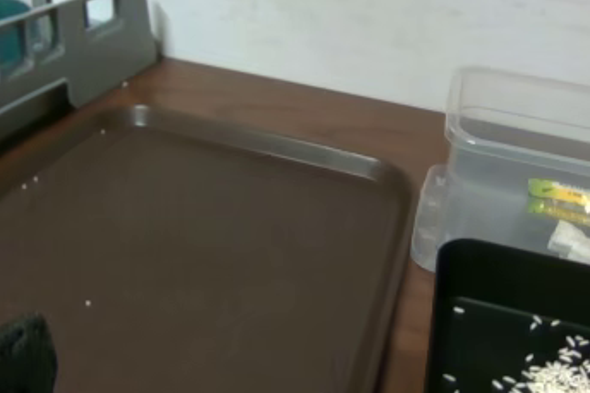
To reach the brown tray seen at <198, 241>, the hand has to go left.
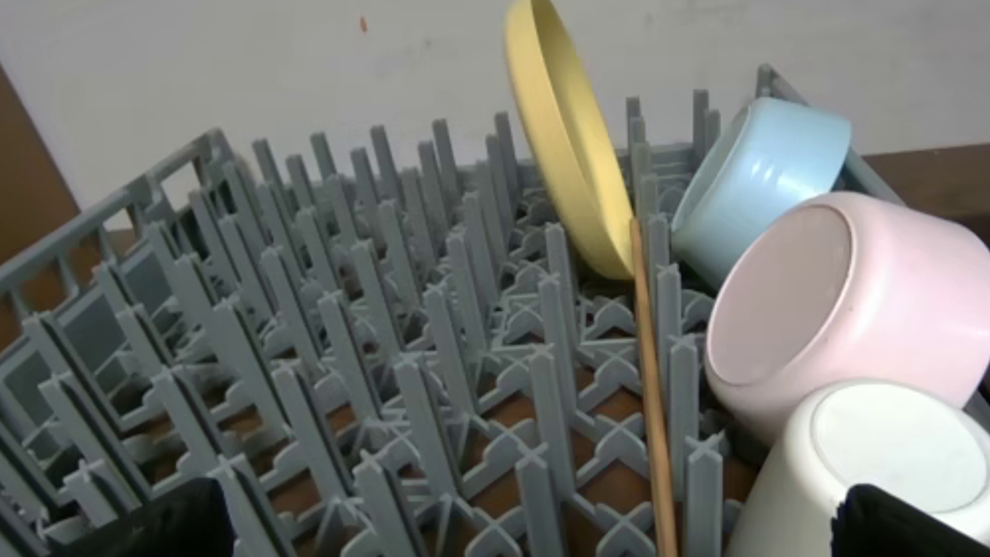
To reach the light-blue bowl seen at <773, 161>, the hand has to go right.
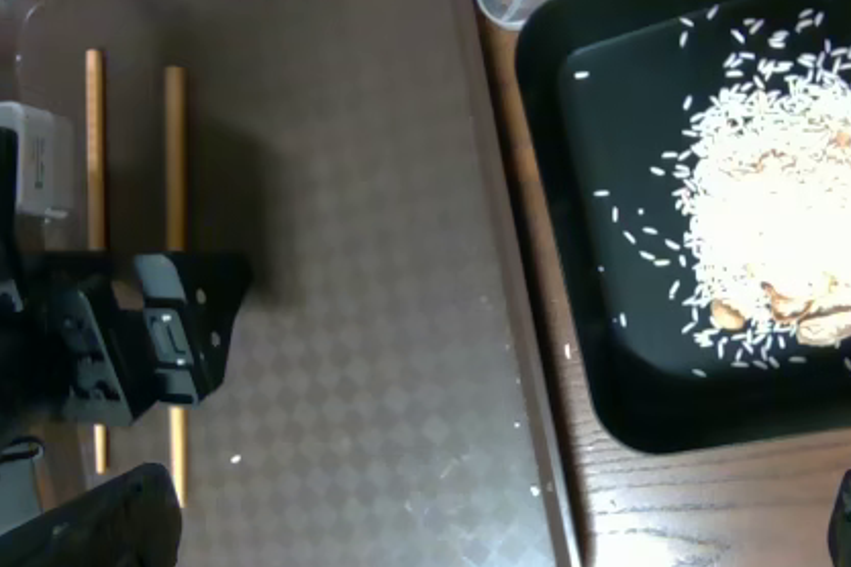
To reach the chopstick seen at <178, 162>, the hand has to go left.
